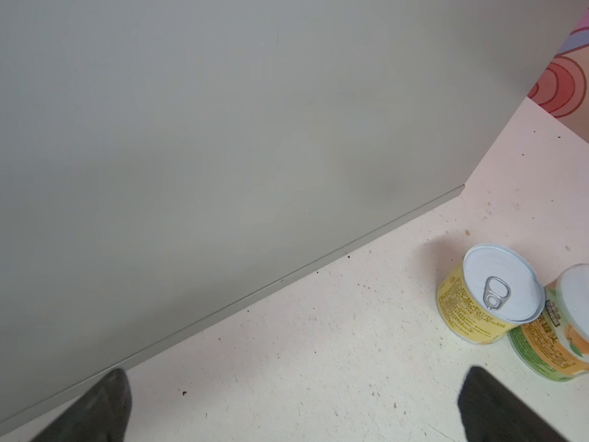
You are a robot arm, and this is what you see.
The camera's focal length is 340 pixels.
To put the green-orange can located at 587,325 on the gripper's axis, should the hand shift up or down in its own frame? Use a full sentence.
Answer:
To aim directly at the green-orange can located at 587,325, the end effector must shift, in its own frame, down.
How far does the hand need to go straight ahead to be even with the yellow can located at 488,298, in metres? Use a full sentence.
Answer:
Along the tool axis, the yellow can located at 488,298 sits beyond the tool tip by 0.170 metres.
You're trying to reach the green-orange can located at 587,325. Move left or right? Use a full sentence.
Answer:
With respect to the fingers, the green-orange can located at 587,325 is located on the right.
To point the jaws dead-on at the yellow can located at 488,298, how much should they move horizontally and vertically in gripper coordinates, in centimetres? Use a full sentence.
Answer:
In the gripper frame, pointing the fingers straight at the yellow can located at 488,298 calls for a shift of 17.7 centimetres to the right and 12.5 centimetres down.
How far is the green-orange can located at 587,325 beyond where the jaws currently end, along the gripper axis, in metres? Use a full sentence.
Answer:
In the pointing direction, the distance still to close between the jaws and the green-orange can located at 587,325 is 0.136 metres.
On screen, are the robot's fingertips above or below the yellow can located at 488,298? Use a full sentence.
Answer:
The robot's fingertips appear below the yellow can located at 488,298 in the frame.
